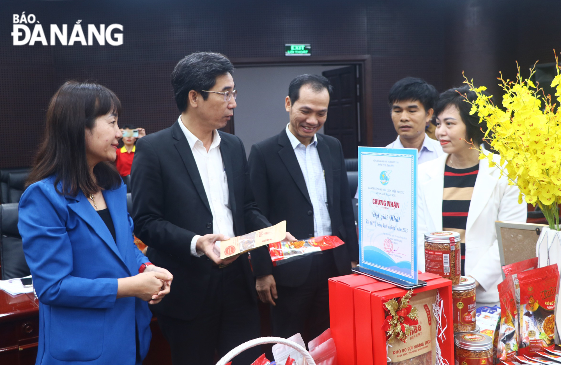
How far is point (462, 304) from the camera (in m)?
1.174
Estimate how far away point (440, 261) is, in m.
1.158
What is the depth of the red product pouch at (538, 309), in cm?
124.1
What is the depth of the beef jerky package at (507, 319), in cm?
120.6
